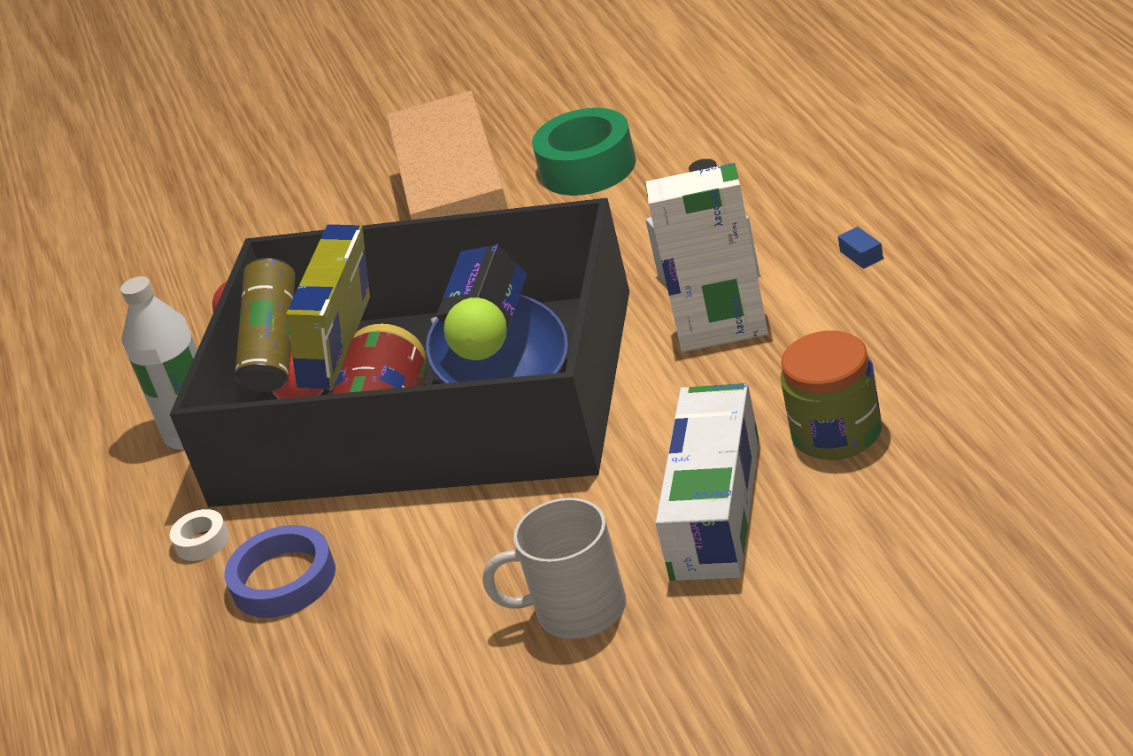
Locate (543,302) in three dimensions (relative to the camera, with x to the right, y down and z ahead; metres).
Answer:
(-0.025, -0.081, 2.205)

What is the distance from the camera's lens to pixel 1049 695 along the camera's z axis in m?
1.62

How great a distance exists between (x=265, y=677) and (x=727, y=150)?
2.910 feet

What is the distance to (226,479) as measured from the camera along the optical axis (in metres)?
2.02

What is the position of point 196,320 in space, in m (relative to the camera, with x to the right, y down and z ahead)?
(-0.419, -0.065, 2.328)

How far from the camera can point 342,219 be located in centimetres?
243.7

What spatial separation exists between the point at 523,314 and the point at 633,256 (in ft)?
0.59

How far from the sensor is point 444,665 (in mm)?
1797

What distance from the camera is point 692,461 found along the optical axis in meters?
1.83

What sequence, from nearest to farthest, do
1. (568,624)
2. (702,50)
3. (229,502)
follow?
(568,624)
(229,502)
(702,50)

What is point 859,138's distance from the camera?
2.34 meters

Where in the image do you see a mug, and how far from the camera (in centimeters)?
[568, 582], 174.8 centimeters

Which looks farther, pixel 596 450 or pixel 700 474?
pixel 596 450

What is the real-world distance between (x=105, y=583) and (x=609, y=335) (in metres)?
0.55

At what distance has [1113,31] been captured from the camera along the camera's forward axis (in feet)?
7.89

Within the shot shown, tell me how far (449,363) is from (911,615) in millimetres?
595

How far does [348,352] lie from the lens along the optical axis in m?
2.05

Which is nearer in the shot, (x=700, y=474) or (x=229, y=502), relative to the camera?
(x=700, y=474)
